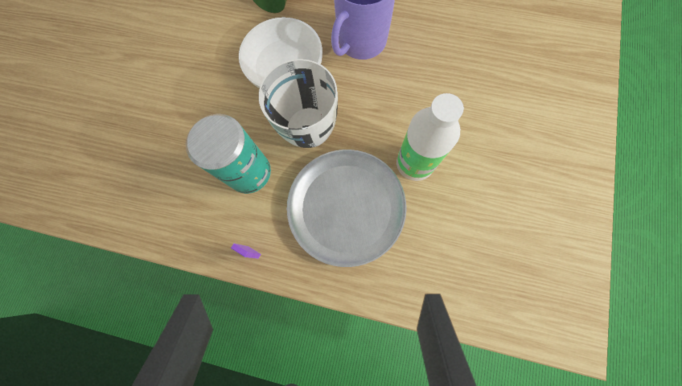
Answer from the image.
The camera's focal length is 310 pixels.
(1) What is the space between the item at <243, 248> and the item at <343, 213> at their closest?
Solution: 2.1 inches.
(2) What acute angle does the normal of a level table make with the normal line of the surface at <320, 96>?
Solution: 77 degrees.
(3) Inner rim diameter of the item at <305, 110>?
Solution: 3.6 inches.
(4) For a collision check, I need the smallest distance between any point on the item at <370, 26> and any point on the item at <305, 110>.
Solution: 2.4 inches.
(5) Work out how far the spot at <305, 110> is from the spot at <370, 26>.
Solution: 5.8 inches.
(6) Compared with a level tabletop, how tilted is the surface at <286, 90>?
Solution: 82 degrees.
